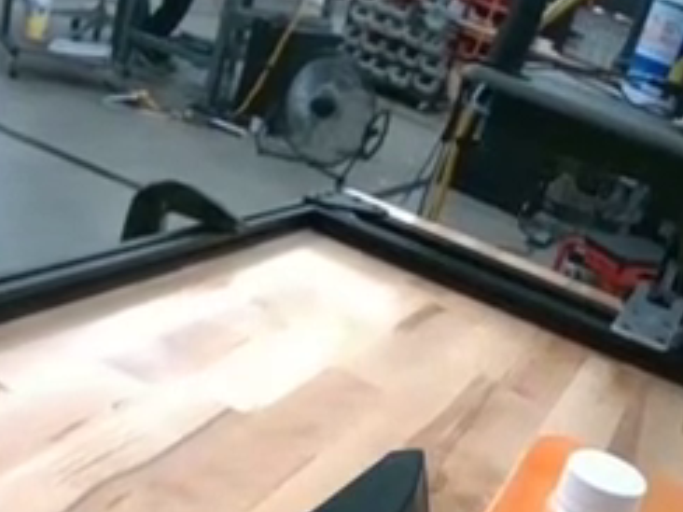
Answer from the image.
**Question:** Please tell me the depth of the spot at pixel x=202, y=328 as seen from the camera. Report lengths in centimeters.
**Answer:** Close to 56.5 cm.

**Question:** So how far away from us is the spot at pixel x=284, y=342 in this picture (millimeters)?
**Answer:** The camera is 574 mm from the spot at pixel x=284, y=342.

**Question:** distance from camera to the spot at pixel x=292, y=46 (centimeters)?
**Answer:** Roughly 365.4 cm from the viewpoint.

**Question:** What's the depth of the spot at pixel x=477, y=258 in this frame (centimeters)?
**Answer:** 78.4 cm from the camera.

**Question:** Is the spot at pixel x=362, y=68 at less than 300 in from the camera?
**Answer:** Yes.

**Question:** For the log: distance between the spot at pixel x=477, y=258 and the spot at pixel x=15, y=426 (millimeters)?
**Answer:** Approximately 446 mm.

